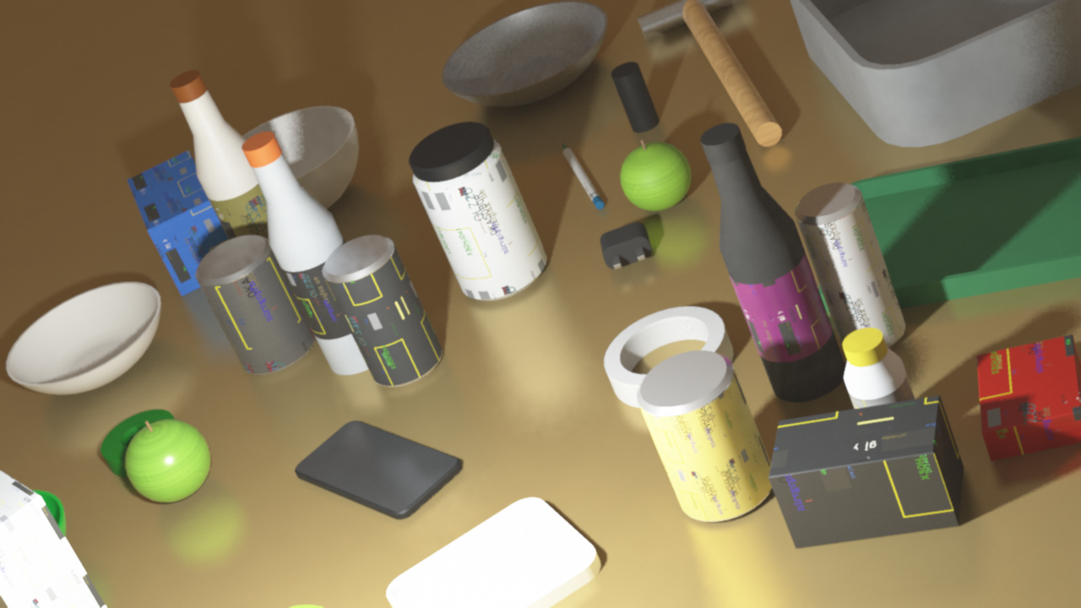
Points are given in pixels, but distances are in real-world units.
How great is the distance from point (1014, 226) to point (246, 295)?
674 millimetres

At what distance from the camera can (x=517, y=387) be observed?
200.9 cm

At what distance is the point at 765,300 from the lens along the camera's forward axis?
5.899 feet

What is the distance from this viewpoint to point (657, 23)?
243.6 cm

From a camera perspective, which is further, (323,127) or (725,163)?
(323,127)

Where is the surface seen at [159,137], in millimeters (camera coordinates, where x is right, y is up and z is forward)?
(-429, 188, 2688)

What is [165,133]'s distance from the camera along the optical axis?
2.690m

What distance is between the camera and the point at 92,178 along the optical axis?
2660 millimetres

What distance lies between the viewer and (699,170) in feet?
7.214

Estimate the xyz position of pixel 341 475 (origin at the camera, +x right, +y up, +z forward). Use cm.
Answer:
(-16.5, -14.2, 197.8)

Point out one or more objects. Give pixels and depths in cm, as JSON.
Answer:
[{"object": "bottle", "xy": [303, 249], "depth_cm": 204.9}, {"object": "phone", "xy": [378, 469], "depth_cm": 196.5}]

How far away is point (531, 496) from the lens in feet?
6.147

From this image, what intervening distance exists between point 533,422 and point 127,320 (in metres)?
0.548

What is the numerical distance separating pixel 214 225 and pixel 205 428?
27.5 centimetres

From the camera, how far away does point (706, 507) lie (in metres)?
1.753

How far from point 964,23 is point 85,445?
0.906 m

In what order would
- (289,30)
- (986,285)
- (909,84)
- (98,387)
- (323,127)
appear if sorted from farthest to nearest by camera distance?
1. (289,30)
2. (323,127)
3. (98,387)
4. (909,84)
5. (986,285)

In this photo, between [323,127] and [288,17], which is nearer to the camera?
[323,127]
